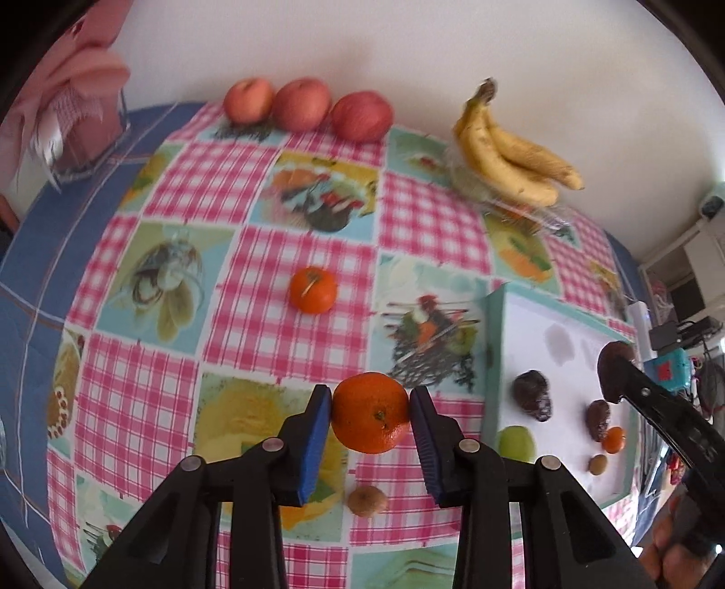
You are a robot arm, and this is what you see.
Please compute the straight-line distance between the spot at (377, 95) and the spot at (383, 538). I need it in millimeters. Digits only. 439
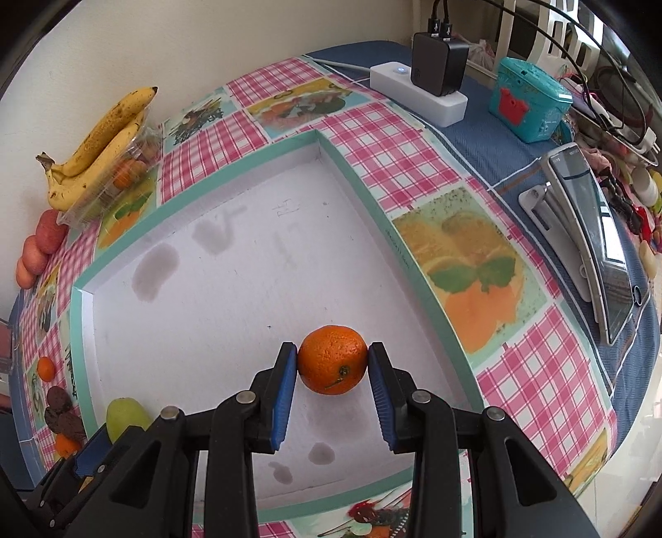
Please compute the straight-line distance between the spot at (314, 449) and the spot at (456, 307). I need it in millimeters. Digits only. 120
